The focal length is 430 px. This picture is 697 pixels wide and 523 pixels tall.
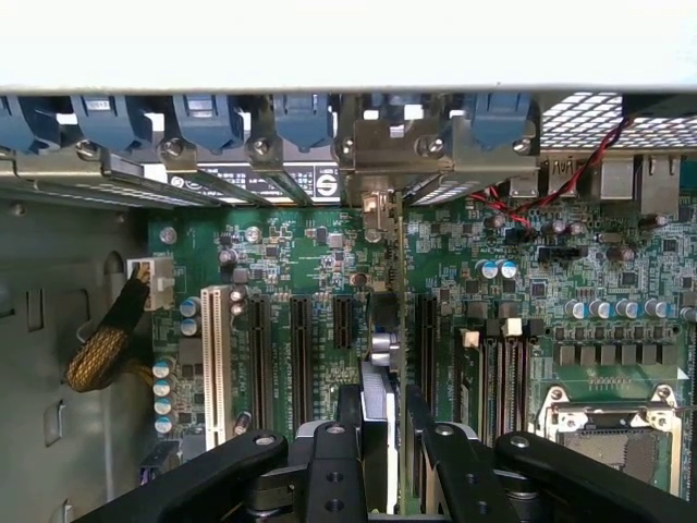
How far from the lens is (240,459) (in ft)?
0.303

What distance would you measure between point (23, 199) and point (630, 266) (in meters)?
0.258

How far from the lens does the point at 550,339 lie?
0.705 ft

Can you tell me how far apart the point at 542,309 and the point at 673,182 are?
0.257 ft

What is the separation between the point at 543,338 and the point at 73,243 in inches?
8.50

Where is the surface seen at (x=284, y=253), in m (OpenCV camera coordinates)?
(-0.031, -0.006, 0.211)

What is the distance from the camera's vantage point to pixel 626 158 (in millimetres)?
181

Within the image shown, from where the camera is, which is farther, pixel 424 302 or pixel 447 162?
pixel 424 302

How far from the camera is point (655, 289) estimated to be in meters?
0.214

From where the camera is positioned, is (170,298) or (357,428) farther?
(170,298)

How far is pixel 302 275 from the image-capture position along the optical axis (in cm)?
21.1

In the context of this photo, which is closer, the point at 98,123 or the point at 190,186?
the point at 98,123

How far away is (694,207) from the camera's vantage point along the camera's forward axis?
0.696 feet

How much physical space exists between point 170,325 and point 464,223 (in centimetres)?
15.3

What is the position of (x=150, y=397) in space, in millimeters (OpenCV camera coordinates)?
(-102, 67, 220)

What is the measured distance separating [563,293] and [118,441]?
0.730 feet

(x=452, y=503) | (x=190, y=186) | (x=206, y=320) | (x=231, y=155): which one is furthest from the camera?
(x=206, y=320)

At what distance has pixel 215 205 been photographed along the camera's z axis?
0.662 feet

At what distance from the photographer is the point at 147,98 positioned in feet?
0.298

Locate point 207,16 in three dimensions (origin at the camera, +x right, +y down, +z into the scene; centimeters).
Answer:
(-1.9, -3.3, 5.6)

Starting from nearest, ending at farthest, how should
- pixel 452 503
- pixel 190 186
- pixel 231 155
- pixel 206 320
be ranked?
pixel 452 503
pixel 231 155
pixel 190 186
pixel 206 320

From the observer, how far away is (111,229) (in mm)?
190

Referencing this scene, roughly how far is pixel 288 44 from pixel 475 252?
172 mm
